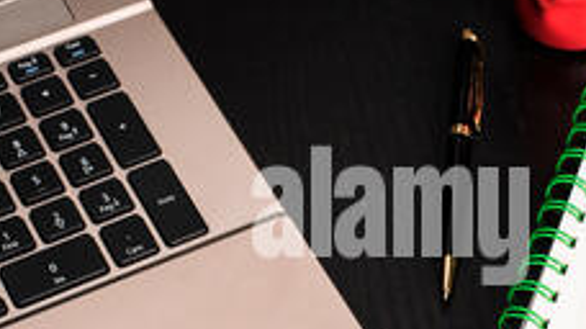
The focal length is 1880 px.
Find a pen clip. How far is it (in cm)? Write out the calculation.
Pixel: (474, 83)
Opposite edges: (469, 29), (476, 134)
Size in the image = sqrt((476 - 469)^2 + (134 - 29)^2) = 105 px
Real size ≈ 4.2 cm
Depth = focal length * real size / size in the image = 1880 * 4.2 / 105 = 75.2 cm
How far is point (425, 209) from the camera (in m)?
0.727
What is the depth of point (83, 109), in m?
0.711
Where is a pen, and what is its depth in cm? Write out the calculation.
Pixel: (461, 142)
Opposite edges: (445, 302), (474, 34)
Size in the image = sqrt((474 - 445)^2 + (302 - 34)^2) = 270 px
Real size ≈ 10.6 cm
Depth = focal length * real size / size in the image = 1880 * 10.6 / 270 = 73.8 cm
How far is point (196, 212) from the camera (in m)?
0.690
